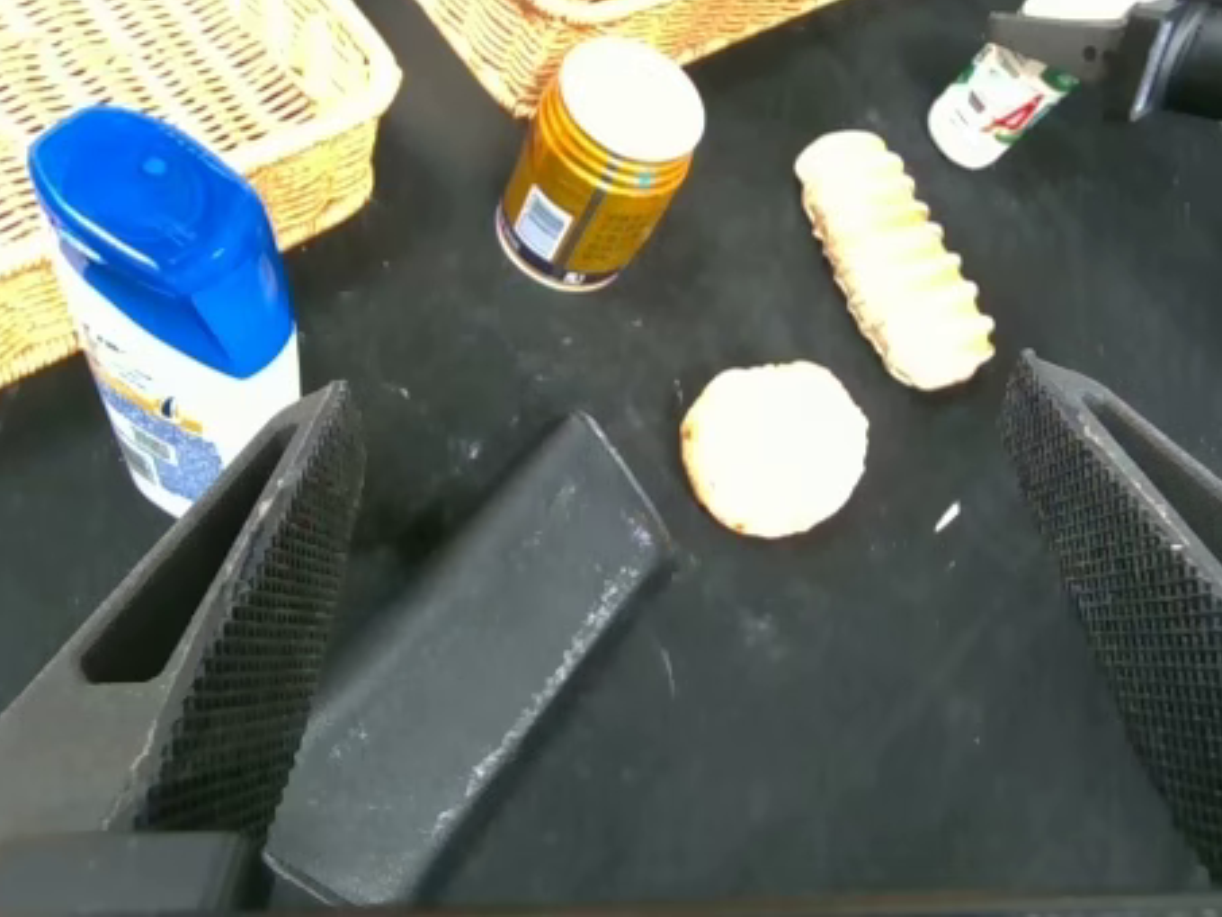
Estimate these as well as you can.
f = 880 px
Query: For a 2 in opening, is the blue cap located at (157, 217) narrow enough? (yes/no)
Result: yes
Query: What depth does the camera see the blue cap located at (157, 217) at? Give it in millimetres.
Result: Approximately 169 mm.
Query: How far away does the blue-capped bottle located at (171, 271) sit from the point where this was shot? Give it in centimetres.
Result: Estimated at 16.8 cm.
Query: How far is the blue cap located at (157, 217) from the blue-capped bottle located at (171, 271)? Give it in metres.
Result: Straight line: 0.011 m.
